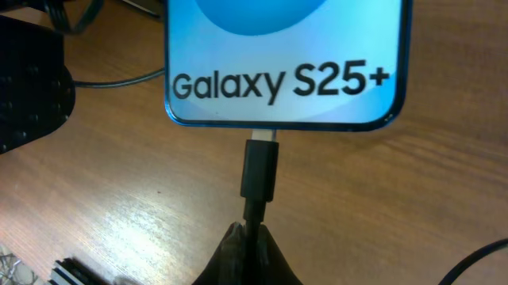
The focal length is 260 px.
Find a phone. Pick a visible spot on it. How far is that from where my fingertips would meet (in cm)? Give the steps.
Where the fingertips would meet: at (251, 236), depth ≈ 9.5 cm
Phone: at (281, 63), depth ≈ 7.4 cm
Ahead = object depth - fingertip depth = 7.4 - 9.5 = -2.1 cm
Right of the fingertips ≈ 0.9 cm
Down from the fingertips ≈ -5.7 cm
Total distance = √(ahead² + right² + down²) = √((-2.1)² + 0.9² + (-5.7)²) = 6.1 cm
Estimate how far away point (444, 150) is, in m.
0.268
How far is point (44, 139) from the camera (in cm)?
51.0
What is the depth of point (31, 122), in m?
0.153
